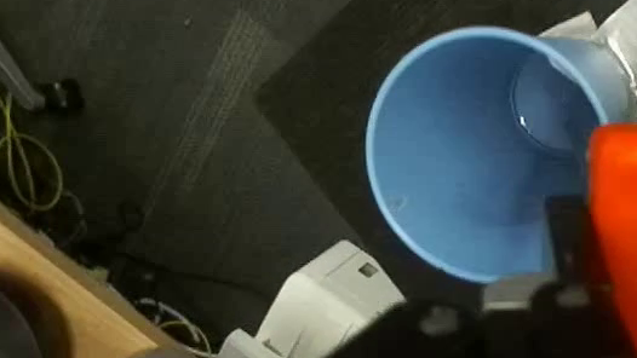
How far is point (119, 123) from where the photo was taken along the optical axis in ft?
5.93

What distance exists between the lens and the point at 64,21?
1.82 m

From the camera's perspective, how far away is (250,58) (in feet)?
5.33

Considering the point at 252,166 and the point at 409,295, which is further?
the point at 252,166

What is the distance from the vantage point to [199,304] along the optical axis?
5.905 feet

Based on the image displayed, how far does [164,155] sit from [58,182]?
254 mm

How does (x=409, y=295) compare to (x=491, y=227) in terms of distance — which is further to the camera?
(x=409, y=295)

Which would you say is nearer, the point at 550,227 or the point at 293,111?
the point at 550,227

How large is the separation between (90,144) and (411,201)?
155.4 cm

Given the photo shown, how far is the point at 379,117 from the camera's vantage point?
344 mm

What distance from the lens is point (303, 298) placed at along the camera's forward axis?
56.14 inches

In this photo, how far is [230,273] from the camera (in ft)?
5.73

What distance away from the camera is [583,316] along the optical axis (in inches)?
4.58

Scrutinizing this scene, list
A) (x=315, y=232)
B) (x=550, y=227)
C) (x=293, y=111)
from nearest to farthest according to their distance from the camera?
(x=550, y=227) < (x=293, y=111) < (x=315, y=232)

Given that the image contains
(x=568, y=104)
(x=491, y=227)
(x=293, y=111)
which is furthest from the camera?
(x=293, y=111)

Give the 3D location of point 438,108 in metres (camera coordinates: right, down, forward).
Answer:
(0.053, -0.031, 0.389)

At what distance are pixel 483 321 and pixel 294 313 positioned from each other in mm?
1334

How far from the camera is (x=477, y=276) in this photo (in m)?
0.34

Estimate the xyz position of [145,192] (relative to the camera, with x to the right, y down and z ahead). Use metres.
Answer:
(-0.321, 0.029, 1.807)

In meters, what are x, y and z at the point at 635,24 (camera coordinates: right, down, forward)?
(0.157, -0.078, 0.429)

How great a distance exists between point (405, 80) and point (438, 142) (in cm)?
6.2

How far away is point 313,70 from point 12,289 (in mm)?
475

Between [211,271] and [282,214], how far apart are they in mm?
207
